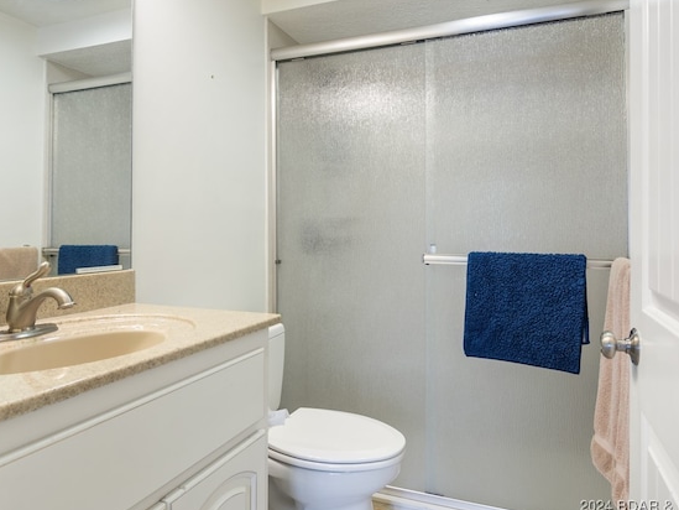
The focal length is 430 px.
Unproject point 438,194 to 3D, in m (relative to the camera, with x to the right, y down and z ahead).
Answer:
(0.40, -0.24, 1.74)

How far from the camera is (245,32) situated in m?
1.84

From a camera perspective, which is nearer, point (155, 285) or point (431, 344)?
point (155, 285)

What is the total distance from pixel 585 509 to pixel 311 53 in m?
2.14

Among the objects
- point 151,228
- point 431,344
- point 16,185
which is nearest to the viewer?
point 16,185

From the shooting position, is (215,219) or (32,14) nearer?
(32,14)

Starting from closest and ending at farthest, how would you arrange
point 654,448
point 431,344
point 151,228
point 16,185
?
point 654,448
point 16,185
point 151,228
point 431,344

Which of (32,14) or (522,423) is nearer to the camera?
(32,14)

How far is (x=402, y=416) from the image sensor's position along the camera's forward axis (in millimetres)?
1844

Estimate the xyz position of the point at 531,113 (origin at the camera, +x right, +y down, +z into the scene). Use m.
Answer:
(0.72, -0.53, 1.60)

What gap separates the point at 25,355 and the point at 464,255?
139 centimetres

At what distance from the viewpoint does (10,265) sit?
109cm

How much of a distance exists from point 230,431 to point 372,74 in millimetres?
1526

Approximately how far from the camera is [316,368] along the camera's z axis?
1985 millimetres

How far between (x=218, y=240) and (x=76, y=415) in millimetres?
1091

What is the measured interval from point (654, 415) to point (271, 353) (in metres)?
1.25

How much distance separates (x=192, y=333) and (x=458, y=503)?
1388 mm

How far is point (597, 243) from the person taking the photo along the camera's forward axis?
59.6 inches

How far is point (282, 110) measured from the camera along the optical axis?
202 cm

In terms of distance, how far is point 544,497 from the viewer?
1.61 meters

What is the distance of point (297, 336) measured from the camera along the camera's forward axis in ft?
6.62

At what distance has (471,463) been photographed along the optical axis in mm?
1719

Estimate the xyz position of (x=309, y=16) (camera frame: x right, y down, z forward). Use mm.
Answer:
(-129, -1052, 1924)
